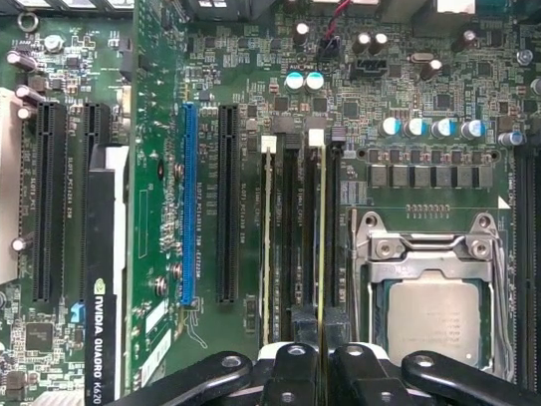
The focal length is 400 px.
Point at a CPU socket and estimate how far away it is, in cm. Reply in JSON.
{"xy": [434, 317], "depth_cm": 18.2}
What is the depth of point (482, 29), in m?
0.195
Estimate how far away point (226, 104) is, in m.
0.188
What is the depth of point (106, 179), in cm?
11.6
